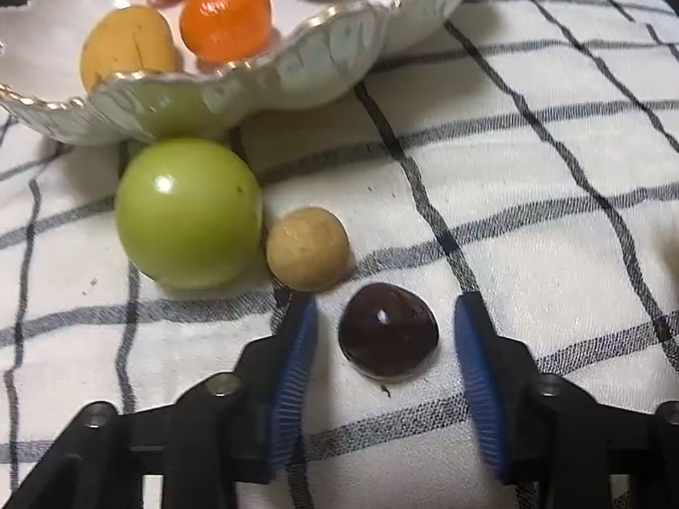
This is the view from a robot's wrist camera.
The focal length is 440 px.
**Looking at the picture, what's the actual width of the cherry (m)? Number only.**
0.027

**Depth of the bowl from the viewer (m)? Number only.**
0.122

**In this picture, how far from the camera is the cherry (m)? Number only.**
0.107

